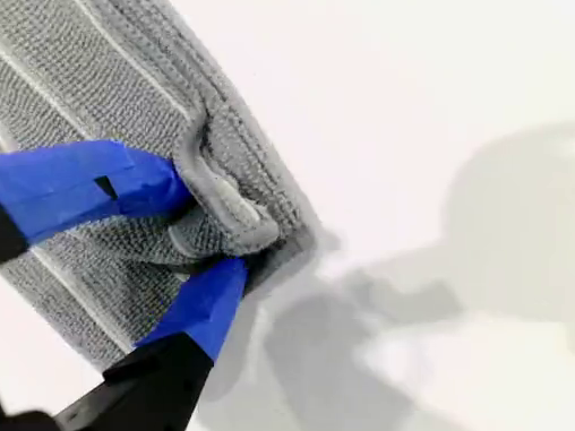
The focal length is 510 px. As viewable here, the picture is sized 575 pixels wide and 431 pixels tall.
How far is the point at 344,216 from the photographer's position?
14.4 cm

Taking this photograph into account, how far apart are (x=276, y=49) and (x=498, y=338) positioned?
9.8 cm

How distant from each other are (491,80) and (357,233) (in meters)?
0.051

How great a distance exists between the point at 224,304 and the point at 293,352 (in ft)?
0.118

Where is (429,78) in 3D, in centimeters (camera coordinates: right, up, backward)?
(3.5, 3.4, -12.8)

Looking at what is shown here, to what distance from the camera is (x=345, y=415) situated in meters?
0.155

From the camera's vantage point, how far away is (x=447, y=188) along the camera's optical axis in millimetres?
133

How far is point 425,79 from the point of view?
5.06 inches

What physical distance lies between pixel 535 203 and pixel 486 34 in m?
0.042

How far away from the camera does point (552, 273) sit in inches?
5.04

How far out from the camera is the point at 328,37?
13.5 cm

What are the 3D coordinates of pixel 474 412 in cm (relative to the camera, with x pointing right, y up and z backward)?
(5.1, -5.4, -14.1)

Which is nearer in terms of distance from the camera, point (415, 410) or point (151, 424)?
point (151, 424)

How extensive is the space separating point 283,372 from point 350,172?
0.067 meters

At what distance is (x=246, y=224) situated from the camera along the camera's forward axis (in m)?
0.142

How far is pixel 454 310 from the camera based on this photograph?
0.452ft

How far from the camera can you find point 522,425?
13.7cm

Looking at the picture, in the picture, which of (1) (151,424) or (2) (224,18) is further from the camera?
(2) (224,18)

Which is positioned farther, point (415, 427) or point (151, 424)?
point (415, 427)

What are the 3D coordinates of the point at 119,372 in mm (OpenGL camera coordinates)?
(-34, -32, -103)

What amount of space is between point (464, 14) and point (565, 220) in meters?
0.055
